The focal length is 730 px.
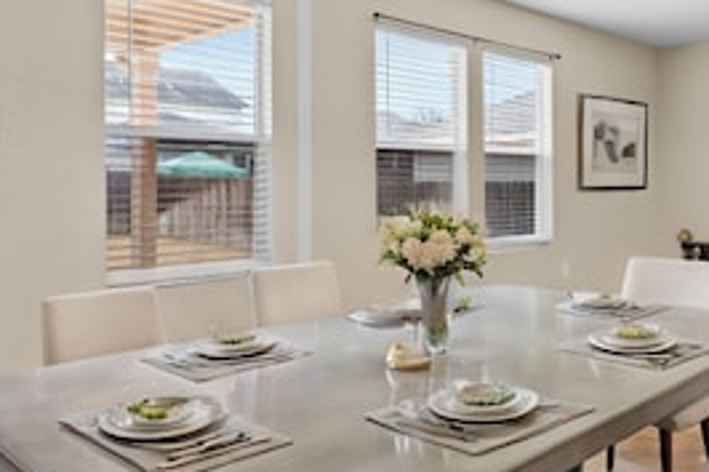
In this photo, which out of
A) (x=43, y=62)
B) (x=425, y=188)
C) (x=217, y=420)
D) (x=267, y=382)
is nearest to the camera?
(x=217, y=420)

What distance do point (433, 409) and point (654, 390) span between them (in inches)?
19.8

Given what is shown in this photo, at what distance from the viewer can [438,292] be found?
1867mm

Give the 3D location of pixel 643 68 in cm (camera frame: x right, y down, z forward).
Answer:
(277, -161, 667)

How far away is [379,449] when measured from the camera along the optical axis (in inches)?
49.6

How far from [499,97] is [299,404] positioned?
4149 mm

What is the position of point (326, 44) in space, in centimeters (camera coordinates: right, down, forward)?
(-14, -108, 401)

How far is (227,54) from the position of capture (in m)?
3.68

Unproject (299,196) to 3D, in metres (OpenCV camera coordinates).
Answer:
(-0.28, -0.23, 3.95)

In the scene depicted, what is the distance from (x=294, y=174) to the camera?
12.9 ft

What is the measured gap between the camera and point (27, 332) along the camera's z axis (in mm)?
3129

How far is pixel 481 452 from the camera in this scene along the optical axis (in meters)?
1.22

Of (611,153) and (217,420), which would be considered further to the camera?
(611,153)

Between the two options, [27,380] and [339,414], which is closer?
[339,414]

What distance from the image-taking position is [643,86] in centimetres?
668

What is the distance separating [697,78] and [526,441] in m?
6.42

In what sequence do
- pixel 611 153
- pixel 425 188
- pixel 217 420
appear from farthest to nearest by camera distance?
pixel 611 153 > pixel 425 188 > pixel 217 420

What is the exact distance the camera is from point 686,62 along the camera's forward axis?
6699 mm

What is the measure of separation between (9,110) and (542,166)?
12.6 feet

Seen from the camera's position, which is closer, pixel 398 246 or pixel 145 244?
pixel 398 246

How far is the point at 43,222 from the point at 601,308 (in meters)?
2.26

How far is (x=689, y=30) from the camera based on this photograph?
237 inches

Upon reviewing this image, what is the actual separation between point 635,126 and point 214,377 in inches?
226
